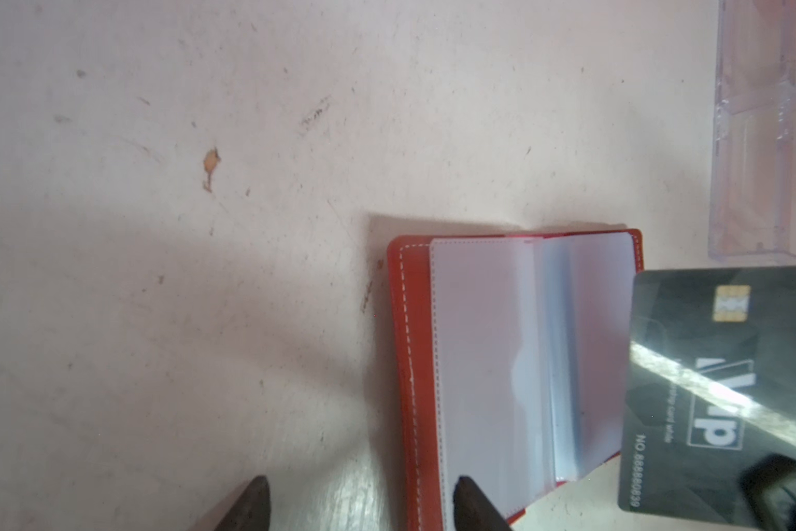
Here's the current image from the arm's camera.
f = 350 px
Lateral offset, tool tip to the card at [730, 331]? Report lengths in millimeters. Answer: Right by 128 millimeters.
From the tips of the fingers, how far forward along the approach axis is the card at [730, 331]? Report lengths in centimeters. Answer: 4.1 centimeters.
